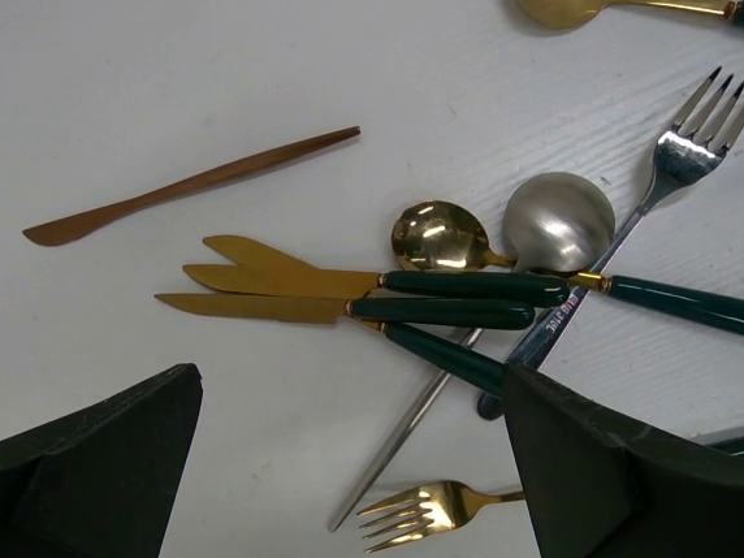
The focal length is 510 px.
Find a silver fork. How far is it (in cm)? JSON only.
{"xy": [691, 150], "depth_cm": 21.5}
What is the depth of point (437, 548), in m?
0.246
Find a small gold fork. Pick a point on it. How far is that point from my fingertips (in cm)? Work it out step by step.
Where the fingertips would meet: pixel (346, 374), depth ≈ 14.9 cm
Small gold fork: pixel (442, 506), depth ≈ 24.3 cm
Ahead = object depth − fingertip depth = 24.3 − 14.9 = 9.4 cm
Right of the fingertips ≈ 4.2 cm
Down from the fingertips ≈ 7.3 cm
Distance = √(ahead² + right² + down²) = √(9.4² + 4.2² + 7.3²) = 12.6 cm
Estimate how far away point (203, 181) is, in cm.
27.8
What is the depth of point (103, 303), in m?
0.290
